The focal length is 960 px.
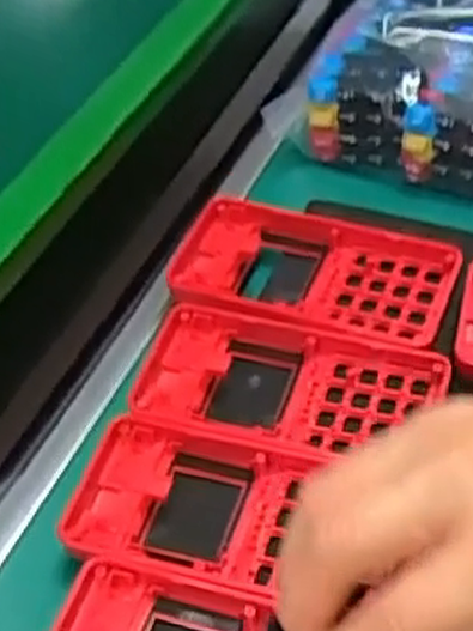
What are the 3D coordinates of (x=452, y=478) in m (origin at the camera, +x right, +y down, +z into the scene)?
(0.056, 0.042, 0.244)

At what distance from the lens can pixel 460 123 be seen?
0.477 meters

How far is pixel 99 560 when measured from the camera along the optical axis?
34.2cm

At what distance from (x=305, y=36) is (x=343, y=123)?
136 millimetres

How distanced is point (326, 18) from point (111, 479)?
0.389 m

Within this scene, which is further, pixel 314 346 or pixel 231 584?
pixel 314 346

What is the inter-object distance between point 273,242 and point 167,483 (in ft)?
0.505

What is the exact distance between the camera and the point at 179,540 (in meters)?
0.365

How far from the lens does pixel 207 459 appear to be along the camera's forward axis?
0.383 meters

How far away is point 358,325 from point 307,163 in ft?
0.433

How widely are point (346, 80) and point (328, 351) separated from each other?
0.158 metres

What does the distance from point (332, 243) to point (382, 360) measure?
3.01 inches

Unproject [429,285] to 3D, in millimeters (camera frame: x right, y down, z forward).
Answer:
(87, -13, 437)

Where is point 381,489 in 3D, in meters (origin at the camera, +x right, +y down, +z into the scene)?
(0.039, 0.046, 0.254)

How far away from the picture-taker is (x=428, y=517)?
241 millimetres

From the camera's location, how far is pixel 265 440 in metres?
0.373

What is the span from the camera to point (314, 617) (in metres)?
0.261

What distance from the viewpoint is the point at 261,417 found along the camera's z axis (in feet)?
1.340

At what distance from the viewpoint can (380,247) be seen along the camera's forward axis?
1.480 feet

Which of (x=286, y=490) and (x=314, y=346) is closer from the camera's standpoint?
(x=286, y=490)
